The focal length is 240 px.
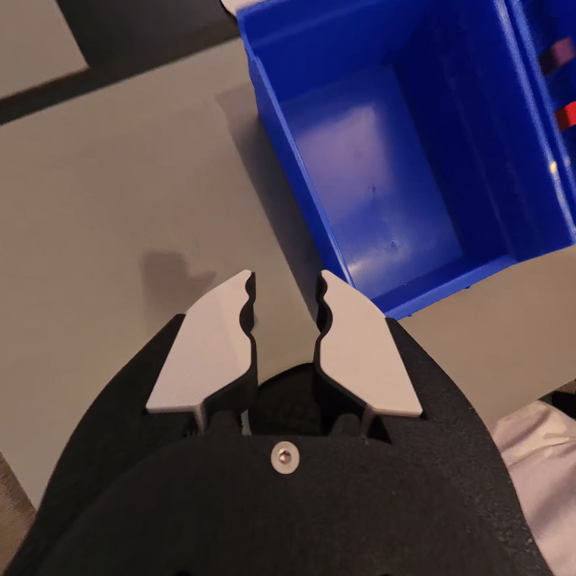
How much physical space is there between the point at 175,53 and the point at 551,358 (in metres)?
0.62

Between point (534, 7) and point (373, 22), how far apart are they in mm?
269

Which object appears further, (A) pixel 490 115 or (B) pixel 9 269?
(B) pixel 9 269

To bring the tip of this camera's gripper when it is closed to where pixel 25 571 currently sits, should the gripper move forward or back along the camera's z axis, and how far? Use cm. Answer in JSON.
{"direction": "back", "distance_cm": 10.6}

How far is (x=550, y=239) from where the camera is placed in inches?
9.22

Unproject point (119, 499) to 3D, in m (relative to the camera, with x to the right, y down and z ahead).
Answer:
(-0.030, 0.038, 0.043)

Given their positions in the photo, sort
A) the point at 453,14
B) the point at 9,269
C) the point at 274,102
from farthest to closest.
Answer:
the point at 9,269, the point at 453,14, the point at 274,102

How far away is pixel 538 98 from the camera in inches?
8.52

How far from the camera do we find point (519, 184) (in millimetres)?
238

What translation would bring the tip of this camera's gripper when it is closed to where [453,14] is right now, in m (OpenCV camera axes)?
(0.158, -0.251, 0.084)

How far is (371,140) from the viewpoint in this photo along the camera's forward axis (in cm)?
30.0

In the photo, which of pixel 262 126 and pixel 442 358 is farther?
pixel 442 358

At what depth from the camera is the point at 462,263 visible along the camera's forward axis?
303 millimetres

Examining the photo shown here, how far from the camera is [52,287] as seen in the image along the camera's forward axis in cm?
26.8

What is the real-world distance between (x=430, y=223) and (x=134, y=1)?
422 millimetres

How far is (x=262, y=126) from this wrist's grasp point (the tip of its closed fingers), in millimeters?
232

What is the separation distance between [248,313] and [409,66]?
0.36 metres

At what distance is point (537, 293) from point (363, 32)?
38.8 centimetres

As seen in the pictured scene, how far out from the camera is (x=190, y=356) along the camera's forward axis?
76 mm

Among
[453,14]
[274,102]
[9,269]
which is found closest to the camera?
[274,102]

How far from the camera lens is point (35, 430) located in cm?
27.1

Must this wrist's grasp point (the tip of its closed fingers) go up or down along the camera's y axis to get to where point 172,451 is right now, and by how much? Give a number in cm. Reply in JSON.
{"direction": "down", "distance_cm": 4.1}

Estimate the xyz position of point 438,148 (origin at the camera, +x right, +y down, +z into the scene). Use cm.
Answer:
(18.4, -17.1, 29.6)

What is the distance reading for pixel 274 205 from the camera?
291 millimetres

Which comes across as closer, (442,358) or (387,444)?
(387,444)

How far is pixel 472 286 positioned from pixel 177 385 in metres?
0.38

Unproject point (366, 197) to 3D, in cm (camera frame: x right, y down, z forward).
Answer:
(9.8, -11.3, 30.3)
